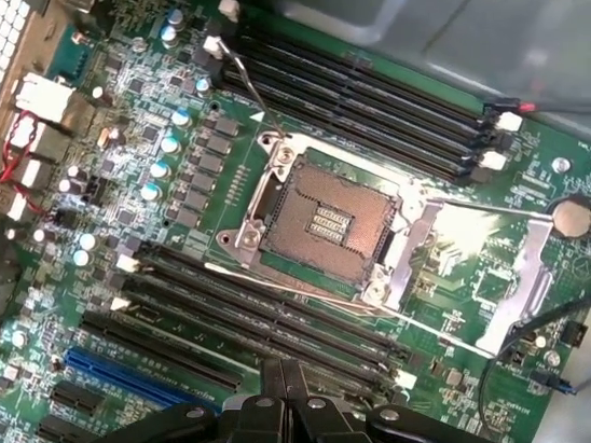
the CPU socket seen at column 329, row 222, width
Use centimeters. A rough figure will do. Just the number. 6
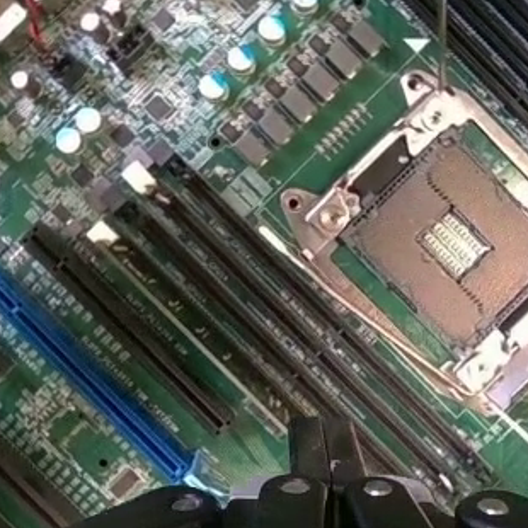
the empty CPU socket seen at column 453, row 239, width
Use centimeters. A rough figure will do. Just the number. 6
